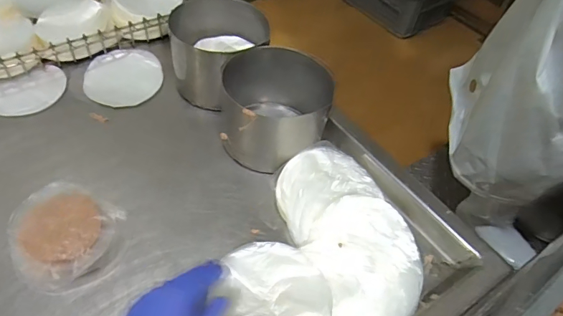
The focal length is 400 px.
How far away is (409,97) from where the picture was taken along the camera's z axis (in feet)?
7.251

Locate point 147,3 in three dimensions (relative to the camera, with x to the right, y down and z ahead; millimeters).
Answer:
(-235, -269, 711)

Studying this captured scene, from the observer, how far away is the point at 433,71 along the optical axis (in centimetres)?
212.4

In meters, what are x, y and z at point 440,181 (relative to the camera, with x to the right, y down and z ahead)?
(0.458, 0.072, 1.199)

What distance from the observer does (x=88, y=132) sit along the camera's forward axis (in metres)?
0.581

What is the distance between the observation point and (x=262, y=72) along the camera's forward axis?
1.864ft

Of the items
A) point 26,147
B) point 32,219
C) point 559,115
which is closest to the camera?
point 32,219

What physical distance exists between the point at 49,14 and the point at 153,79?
232 mm

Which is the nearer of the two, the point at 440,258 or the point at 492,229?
the point at 440,258

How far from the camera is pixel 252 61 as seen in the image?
1.835ft

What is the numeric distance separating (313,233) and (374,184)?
11.2 cm

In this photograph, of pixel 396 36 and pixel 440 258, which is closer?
pixel 440 258

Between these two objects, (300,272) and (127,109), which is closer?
(300,272)

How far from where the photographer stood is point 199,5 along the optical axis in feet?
2.022

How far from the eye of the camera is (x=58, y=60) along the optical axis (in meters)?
0.651

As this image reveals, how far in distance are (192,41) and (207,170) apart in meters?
0.224

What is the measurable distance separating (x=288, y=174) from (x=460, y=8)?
86.20 inches

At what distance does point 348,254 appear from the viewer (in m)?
0.467

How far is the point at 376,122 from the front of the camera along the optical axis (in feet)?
7.632

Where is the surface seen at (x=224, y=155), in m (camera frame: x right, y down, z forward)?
(-0.083, -0.003, 0.579)

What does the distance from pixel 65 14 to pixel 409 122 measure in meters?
1.850

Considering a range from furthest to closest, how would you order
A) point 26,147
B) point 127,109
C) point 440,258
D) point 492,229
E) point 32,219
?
point 492,229 → point 127,109 → point 26,147 → point 440,258 → point 32,219

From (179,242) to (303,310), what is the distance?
168mm
